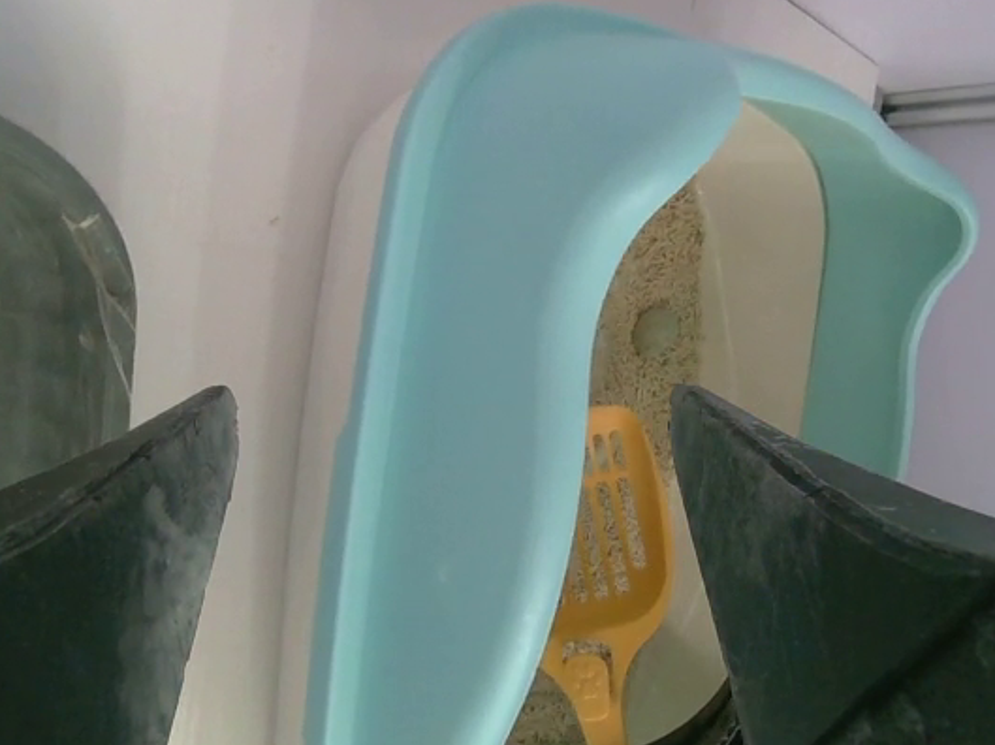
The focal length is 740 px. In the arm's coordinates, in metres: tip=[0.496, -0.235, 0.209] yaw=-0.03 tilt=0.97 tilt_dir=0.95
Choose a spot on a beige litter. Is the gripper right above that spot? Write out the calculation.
Beige litter: at (655, 281)
Spot straight below the gripper: (161, 318)
Error right in the picture ~ 0.307 m
Error up in the picture ~ -0.001 m
Picture right, in the arm's axes = (cos(yaw), sin(yaw)) = (cos(-0.03), sin(-0.03)) = (1.000, -0.030)
Picture up, in the arm's axes = (-sin(yaw), cos(yaw)) = (0.030, 1.000)
Move = error right * picture right + error up * picture up = 0.307 * (1.000, -0.030) + (-0.001) * (0.030, 1.000) = (0.307, -0.010) m
Target = tip + move = (0.496, -0.235) + (0.307, -0.010) = (0.803, -0.245) m
Distance to move = sqrt(0.307**2 + (-0.010)**2) = 0.307 m
Lined up (within 0.02 m)? 0.307 >= 0.02, so no
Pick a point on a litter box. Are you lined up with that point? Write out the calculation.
Litter box: at (497, 196)
Spot straight below the gripper: (161, 318)
Error right in the picture ~ 0.071 m
Error up in the picture ~ 0.045 m
Picture right, in the arm's axes = (cos(yaw), sin(yaw)) = (cos(-0.03), sin(-0.03)) = (1.000, -0.030)
Picture up, in the arm's axes = (-sin(yaw), cos(yaw)) = (0.030, 1.000)
Move = error right * picture right + error up * picture up = 0.071 * (1.000, -0.030) + 0.045 * (0.030, 1.000) = (0.072, 0.043) m
Target = tip + move = (0.496, -0.235) + (0.072, 0.043) = (0.568, -0.192) m
Distance to move = sqrt(0.072**2 + 0.043**2) = 0.084 m
Lined up (within 0.02 m)? 0.084 >= 0.02, so no
